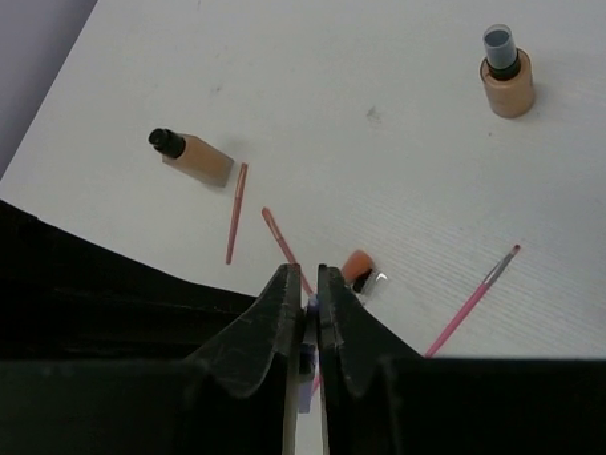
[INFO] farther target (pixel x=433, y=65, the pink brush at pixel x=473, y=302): pixel x=433, y=65
